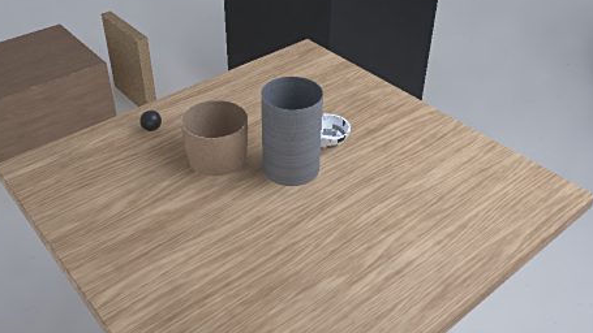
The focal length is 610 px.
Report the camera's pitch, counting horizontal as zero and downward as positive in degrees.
Roughly 40 deg.
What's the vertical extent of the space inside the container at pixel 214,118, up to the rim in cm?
Roughly 8.0 cm.
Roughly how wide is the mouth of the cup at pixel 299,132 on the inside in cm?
Roughly 9.6 cm.
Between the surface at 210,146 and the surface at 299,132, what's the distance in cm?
Roughly 15.0 cm.
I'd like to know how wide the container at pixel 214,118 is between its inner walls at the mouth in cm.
Roughly 10.9 cm.
